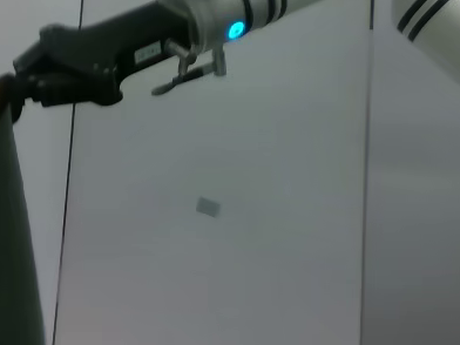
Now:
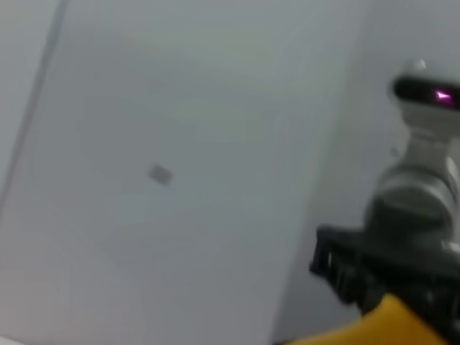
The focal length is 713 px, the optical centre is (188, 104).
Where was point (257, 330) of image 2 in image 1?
[346, 342]
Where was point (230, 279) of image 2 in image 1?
[306, 295]
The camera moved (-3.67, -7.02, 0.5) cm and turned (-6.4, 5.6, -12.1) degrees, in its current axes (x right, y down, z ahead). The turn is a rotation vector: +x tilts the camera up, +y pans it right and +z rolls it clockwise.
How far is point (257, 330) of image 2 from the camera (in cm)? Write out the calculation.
Match in image 1: (346, 342)
Lens distortion: small
Without the rotation = (346, 342) rotated by (6.4, -5.6, 12.1) degrees = (228, 273)
Parallax in y = 273 - 330 = -57 px
Pixels from centre = 273 - 104 = 169 px
Depth = (focal length × move down - pixels from centre × move ahead) / parallax = (713 × (-7.02) - 169 × 0.5) / (-57) = (-5005.26 - 84.5) / (-57) = -5089.76 / (-57) = 89.3 cm
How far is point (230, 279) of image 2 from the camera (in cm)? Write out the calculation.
Match in image 1: (306, 295)
Lens distortion: small
Without the rotation = (306, 295) rotated by (6.4, -5.6, 12.1) degrees = (201, 223)
Parallax in y = 223 - 279 = -56 px
Pixels from centre = 223 - 104 = 119 px
Depth = (focal length × move down - pixels from centre × move ahead) / parallax = (713 × (-7.02) - 119 × 0.5) / (-56) = (-5005.26 - 59.5) / (-56) = -5064.76 / (-56) = 90.4 cm
